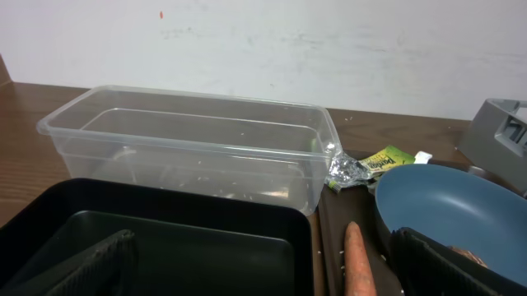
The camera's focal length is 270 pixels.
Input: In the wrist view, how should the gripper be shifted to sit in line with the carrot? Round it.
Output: You'd go 3 inches right and 5 inches down.
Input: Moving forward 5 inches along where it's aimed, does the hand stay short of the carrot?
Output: No.
